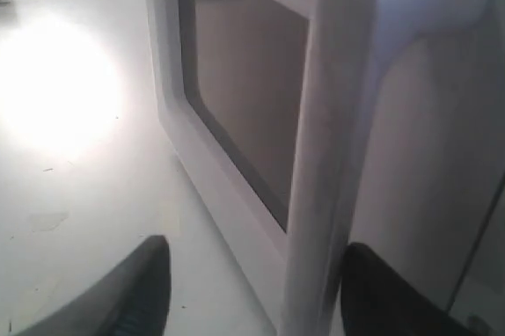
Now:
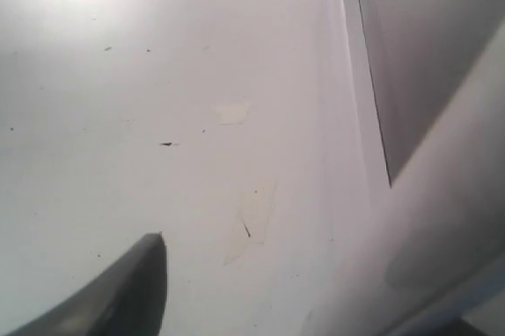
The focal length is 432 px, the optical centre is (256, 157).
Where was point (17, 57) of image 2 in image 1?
out of view
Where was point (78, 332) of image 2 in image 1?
on the gripper
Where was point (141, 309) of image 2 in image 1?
on the gripper
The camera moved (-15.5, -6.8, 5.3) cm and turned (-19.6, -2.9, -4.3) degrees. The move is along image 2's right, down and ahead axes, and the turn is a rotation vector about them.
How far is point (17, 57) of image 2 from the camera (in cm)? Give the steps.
Same point in image 1: out of view, so can't triangulate
Estimated depth ≈ 32.9 cm
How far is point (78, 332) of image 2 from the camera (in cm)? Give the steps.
Same point in image 1: it moves with the camera, so can't triangulate
Estimated depth ≈ 7.1 cm
